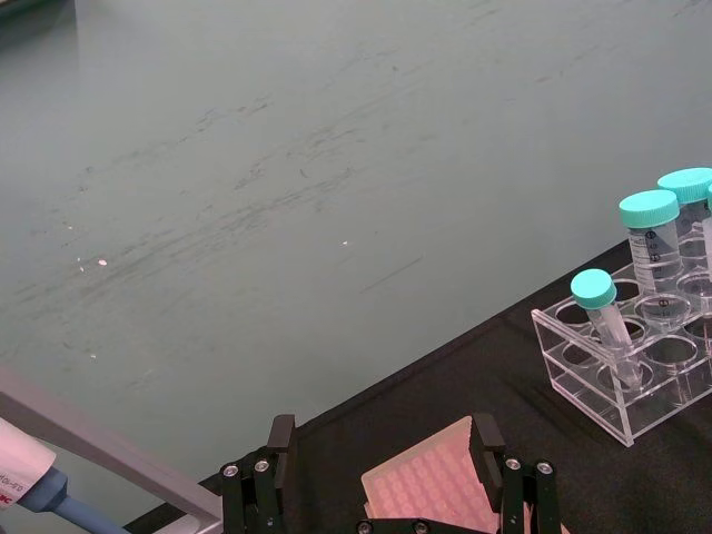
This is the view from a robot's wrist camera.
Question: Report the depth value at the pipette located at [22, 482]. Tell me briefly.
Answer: The pipette located at [22, 482] has a depth from the camera of 28.4 centimetres.

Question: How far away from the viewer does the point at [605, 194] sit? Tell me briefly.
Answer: The point at [605, 194] is at a depth of 81.2 centimetres.

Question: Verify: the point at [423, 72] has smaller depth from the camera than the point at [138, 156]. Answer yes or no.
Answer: No.

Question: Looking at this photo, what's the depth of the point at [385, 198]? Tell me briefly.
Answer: From the lens, the point at [385, 198] is about 68.4 centimetres away.

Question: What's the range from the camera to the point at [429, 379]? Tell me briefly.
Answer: In this image, the depth of the point at [429, 379] is roughly 46.9 centimetres.

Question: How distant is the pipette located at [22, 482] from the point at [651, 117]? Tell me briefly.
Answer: The distance from the point at [651, 117] to the pipette located at [22, 482] is 100.8 centimetres.

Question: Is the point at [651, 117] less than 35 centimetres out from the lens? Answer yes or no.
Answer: No.

